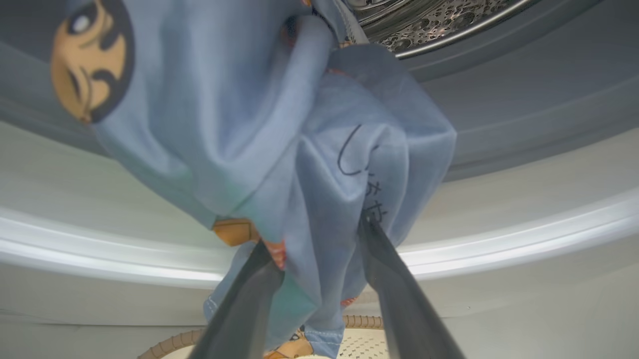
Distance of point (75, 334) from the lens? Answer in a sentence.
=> The distance between the lens and point (75, 334) is 222 millimeters.
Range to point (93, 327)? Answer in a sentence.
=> Looking through the camera, point (93, 327) is about 233 millimeters away.
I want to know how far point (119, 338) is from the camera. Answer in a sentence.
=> From the viewpoint of this photo, point (119, 338) is 239 millimeters away.
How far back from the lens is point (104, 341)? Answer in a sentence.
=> In this image, the depth of point (104, 341) is roughly 232 millimeters.
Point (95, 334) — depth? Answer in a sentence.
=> The depth at point (95, 334) is 231 millimeters.
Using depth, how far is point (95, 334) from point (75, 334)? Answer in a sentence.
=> The direct distance between point (95, 334) and point (75, 334) works out to 17 millimeters.
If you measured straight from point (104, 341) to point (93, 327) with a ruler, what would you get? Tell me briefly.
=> Straight-line distance, point (104, 341) to point (93, 327): 18 millimeters.
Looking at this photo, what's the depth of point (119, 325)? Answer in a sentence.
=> The camera sees point (119, 325) at a depth of 244 millimeters.
